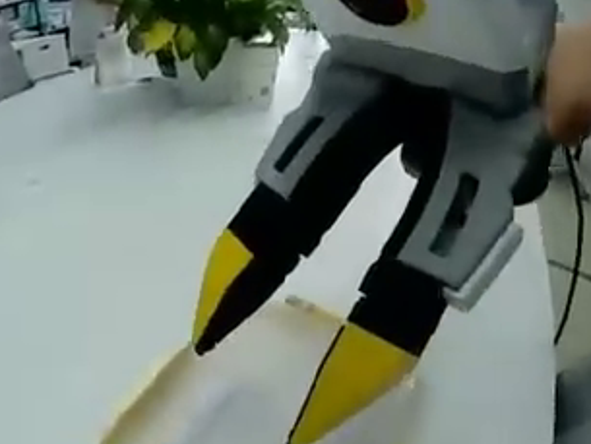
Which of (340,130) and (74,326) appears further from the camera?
(74,326)

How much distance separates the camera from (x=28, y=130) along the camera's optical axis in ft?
2.070

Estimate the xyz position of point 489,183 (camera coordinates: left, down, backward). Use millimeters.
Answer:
(-59, -13, -114)

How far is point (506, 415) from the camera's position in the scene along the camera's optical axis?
0.234 metres

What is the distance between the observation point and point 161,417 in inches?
8.59

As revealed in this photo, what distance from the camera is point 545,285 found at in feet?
1.163

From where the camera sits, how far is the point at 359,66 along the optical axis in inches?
5.83

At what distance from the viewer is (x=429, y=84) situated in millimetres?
130

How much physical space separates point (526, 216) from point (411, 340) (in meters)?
0.446

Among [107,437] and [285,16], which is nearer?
[107,437]

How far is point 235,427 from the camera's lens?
219 millimetres

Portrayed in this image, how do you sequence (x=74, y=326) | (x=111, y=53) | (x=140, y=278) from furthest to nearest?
(x=111, y=53) → (x=140, y=278) → (x=74, y=326)

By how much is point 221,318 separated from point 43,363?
0.595 feet

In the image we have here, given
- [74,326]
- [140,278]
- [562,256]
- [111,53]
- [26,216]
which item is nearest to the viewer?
[74,326]

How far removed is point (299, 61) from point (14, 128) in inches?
29.61

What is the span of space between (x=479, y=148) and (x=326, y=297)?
0.219m

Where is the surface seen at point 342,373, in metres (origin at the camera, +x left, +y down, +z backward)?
(-0.014, 0.044, -0.115)

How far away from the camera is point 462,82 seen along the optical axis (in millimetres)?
116

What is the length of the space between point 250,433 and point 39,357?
0.163m

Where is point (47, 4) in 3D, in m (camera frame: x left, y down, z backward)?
(2.475, -2.402, -3.305)

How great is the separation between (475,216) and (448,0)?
61mm

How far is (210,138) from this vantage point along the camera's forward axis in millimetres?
575

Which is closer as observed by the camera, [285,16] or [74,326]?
[74,326]
